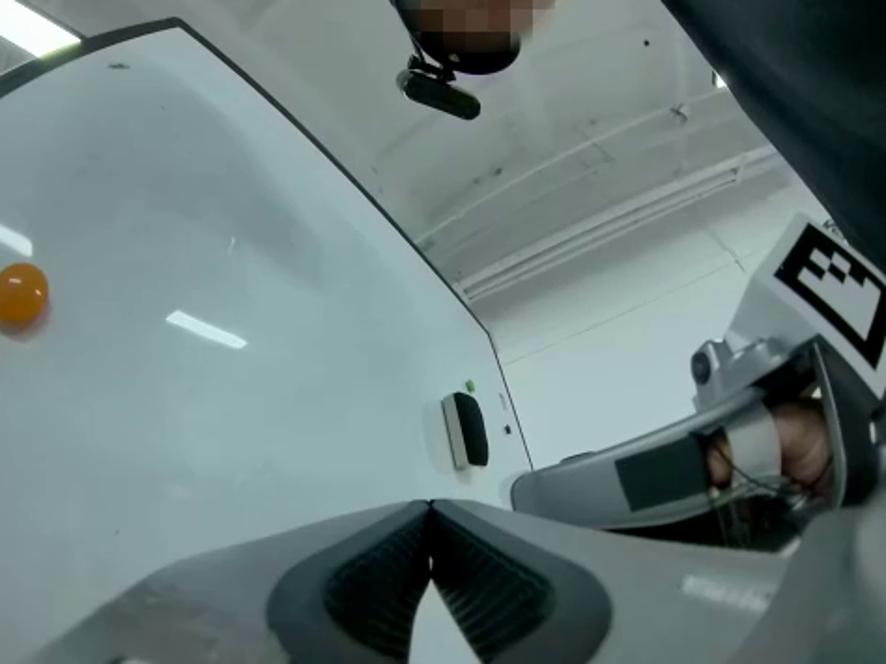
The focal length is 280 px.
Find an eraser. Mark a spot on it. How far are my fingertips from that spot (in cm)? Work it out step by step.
Where the fingertips would meet: at (436, 481), depth ≈ 11.0 cm
Eraser: at (462, 427), depth ≈ 40.2 cm
Forward = object depth - fingertip depth = 40.2 - 11.0 = 29.2 cm
Right of the fingertips ≈ 5.8 cm
Down from the fingertips ≈ 5.8 cm
Distance = sqrt(forward^2 + right^2 + down^2) = sqrt(29.2^2 + 5.8^2 + 5.8^2) = 30.3 cm
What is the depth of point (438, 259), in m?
3.07
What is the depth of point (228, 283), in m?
0.18
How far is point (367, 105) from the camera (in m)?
1.88
